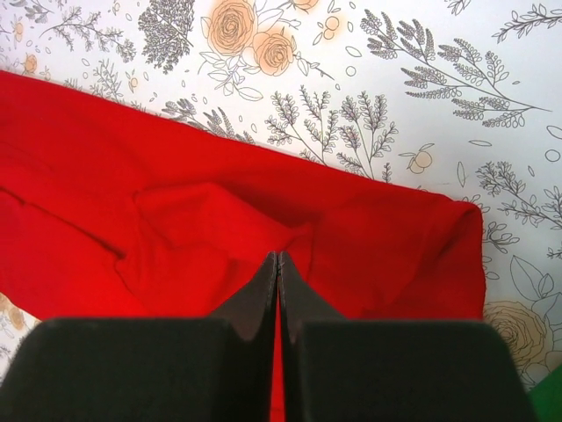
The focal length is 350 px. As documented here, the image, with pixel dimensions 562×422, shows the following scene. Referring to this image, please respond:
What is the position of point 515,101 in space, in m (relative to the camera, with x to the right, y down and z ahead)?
(0.121, -0.058, 0.176)

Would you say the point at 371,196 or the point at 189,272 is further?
the point at 189,272

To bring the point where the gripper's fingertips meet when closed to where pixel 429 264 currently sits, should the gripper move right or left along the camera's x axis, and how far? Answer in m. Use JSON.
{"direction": "right", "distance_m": 0.083}

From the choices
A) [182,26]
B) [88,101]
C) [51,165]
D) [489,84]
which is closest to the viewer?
[489,84]

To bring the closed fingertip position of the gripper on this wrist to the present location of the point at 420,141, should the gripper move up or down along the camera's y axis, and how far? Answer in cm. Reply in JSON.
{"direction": "up", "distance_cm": 6.1}

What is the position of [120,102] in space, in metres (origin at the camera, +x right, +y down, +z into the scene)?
(-0.138, -0.097, 0.295)

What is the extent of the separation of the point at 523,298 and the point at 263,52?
21.7 centimetres

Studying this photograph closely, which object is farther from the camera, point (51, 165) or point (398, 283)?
point (51, 165)

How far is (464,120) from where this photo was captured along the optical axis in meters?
0.19

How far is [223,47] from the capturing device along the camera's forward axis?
24.6 centimetres

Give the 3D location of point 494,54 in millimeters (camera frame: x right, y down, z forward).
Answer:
(111, -84, 177)

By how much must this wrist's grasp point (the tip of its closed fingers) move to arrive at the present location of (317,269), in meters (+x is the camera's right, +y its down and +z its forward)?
(0.025, 0.017, 0.077)

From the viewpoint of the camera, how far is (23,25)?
0.34 metres

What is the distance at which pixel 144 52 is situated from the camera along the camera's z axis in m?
0.28

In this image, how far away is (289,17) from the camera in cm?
22.3

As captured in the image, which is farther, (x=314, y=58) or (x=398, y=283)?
(x=314, y=58)

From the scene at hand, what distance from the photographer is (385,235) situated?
0.20 metres

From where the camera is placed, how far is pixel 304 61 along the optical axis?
0.22 metres

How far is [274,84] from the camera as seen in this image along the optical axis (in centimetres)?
23.2

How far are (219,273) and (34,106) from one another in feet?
0.86

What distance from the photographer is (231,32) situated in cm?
24.2

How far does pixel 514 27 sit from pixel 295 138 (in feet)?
0.43

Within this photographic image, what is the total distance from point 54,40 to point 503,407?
0.42 metres

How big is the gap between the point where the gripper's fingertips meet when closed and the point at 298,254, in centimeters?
8.1

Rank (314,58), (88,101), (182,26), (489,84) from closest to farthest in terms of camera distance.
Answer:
(489,84) → (314,58) → (182,26) → (88,101)

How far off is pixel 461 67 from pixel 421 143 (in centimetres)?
4.4

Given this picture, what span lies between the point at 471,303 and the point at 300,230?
10.6 centimetres
